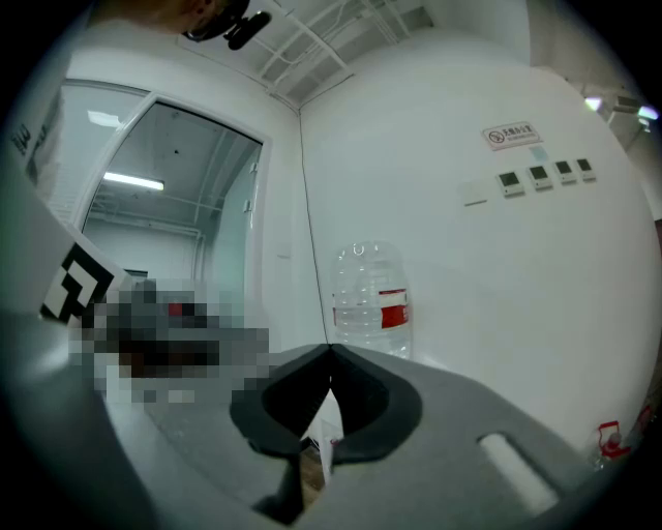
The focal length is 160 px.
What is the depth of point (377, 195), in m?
0.68
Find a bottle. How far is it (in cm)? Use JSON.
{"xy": [370, 314], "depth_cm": 41.2}
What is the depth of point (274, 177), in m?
1.04
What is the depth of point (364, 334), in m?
0.41
